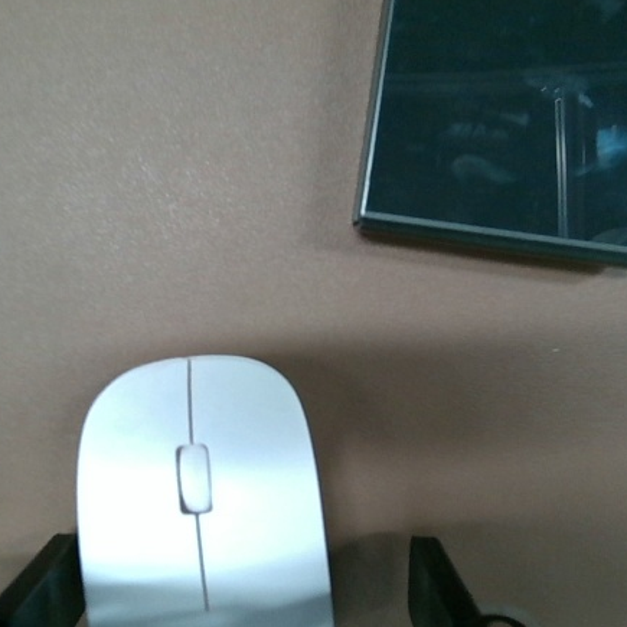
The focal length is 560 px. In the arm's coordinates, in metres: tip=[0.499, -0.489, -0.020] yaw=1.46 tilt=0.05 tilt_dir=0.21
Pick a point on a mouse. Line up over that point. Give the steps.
Mouse: at (206, 564)
Spot straight below the gripper: (247, 550)
Offset right in the picture ≈ -0.006 m
Offset up in the picture ≈ 0.018 m (measured in the arm's xy plane; from this camera angle, the point appears below the landing spot)
Picture right, in the arm's axes = (cos(yaw), sin(yaw)) = (cos(1.46), sin(1.46)) = (0.111, 0.994)
Picture up, in the arm's axes = (-sin(yaw), cos(yaw)) = (-0.994, 0.111)
Move = offset right × picture right + offset up × picture up = -0.006 × (0.111, 0.994) + 0.018 × (-0.994, 0.111) = (-0.019, -0.004) m
Goal = tip + move = (0.499, -0.489) + (-0.019, -0.004) = (0.480, -0.493) m
Distance to move = √((-0.019)² + (-0.004)²) = 0.019 m
Lined up already (within 0.02 m)? 0.019 < 0.02, so yes
